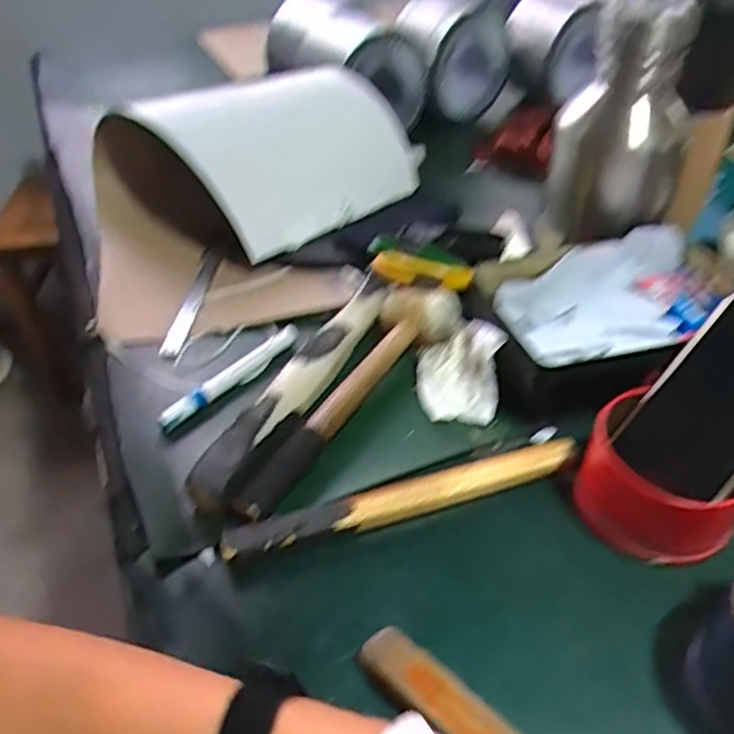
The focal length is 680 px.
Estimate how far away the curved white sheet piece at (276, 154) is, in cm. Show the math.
Edge pixels: (98, 211), (420, 154)
True size across the view: about 36.1 cm
Apparent size = sqrt((420 - 98)^2 + (211 - 154)^2) = 327 px
Distance = focal length * true size / apparent size = 680 * 36.1 / 327 = 75.1 cm
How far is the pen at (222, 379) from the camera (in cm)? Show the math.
Edge pixels: (159, 428), (298, 333)
True size across the view: about 14.2 cm
Apparent size = sqrt((298 - 159)^2 + (428 - 333)^2) = 168 px
Distance = focal length * true size / apparent size = 680 * 14.2 / 168 = 57.5 cm
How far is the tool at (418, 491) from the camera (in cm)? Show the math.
Edge pixels: (220, 552), (576, 450)
True size across the view: about 25.6 cm
Apparent size = sqrt((576 - 220)^2 + (552 - 450)^2) = 370 px
Distance = focal length * true size / apparent size = 680 * 25.6 / 370 = 47.0 cm
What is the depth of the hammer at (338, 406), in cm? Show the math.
Edge pixels: (230, 506), (448, 289)
True size across the view: about 24.0 cm
Apparent size = sqrt((448 - 230)^2 + (506 - 289)^2) = 308 px
Distance = focal length * true size / apparent size = 680 * 24.0 / 308 = 53.0 cm
